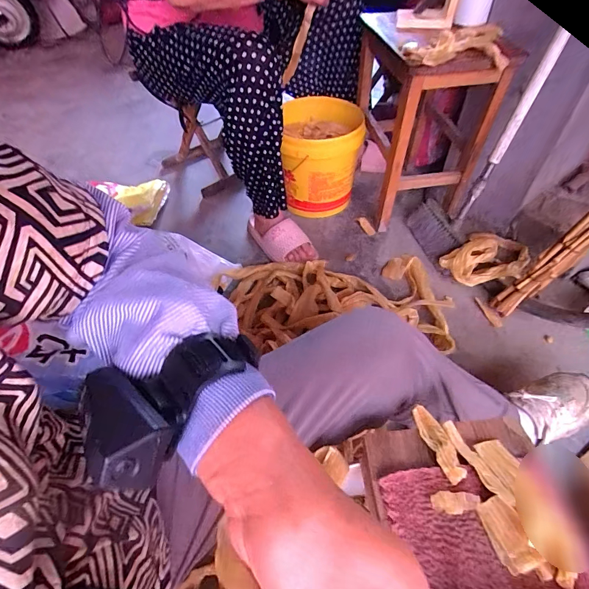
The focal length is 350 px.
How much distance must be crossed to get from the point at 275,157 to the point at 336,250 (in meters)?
0.311

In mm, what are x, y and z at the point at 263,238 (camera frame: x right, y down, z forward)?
(-84, -152, 945)

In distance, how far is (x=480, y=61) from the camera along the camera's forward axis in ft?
2.170

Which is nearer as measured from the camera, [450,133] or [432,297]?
[432,297]

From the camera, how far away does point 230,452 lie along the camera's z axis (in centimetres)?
17.0

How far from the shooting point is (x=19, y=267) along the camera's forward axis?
0.189 meters

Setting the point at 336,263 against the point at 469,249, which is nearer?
the point at 469,249

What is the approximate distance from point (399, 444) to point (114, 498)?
245mm

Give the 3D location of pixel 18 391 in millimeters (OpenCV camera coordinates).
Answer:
(-151, 53, 193)

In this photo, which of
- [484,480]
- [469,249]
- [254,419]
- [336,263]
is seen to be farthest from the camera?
[336,263]

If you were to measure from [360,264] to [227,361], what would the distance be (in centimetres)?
74.1

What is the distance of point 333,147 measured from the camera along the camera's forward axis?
87.4cm

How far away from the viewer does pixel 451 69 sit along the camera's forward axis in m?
0.667

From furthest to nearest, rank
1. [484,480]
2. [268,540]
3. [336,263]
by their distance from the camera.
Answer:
[336,263], [484,480], [268,540]

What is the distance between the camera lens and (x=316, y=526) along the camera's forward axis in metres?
0.141

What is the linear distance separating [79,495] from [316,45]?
105.9cm

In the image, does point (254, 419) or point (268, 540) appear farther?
point (254, 419)

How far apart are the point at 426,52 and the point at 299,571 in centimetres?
80.3

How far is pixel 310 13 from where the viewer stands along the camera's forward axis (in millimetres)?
706

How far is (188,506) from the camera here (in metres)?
0.337

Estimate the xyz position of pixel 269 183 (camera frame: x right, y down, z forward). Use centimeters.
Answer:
(-5.5, -24.8, 78.5)

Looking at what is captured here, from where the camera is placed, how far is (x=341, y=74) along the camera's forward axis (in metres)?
0.997

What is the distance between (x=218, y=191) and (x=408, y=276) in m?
0.632
